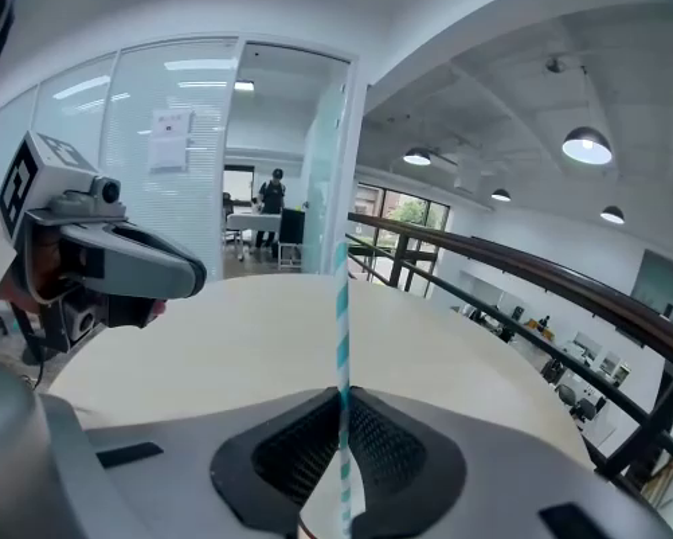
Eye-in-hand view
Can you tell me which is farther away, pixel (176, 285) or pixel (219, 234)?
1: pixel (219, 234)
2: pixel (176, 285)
1: pixel (219, 234)
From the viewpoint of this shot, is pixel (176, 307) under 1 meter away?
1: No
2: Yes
2: Yes
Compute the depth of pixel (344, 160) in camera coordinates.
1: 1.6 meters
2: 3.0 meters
1: 1.6 meters
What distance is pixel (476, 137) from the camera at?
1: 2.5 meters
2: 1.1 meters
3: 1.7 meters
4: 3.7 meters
4: 3.7 meters
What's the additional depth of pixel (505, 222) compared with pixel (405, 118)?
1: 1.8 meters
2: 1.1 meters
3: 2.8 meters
1: 1.8 meters
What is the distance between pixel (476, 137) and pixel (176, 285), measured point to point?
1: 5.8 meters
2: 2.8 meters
1: 5.8 meters
